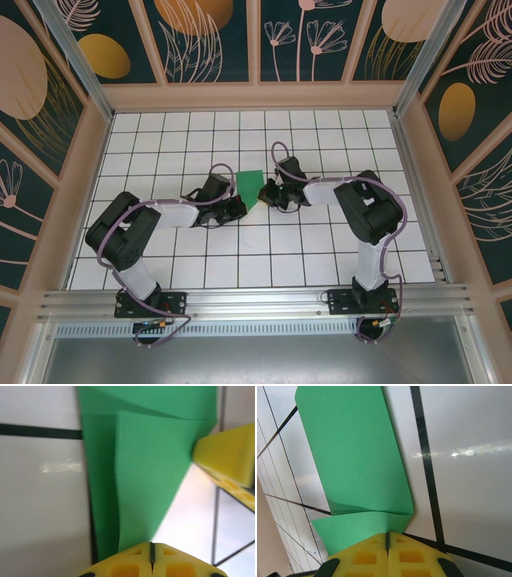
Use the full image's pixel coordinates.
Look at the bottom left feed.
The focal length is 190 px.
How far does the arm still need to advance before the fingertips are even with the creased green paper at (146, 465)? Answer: That'd be 0.9 in.
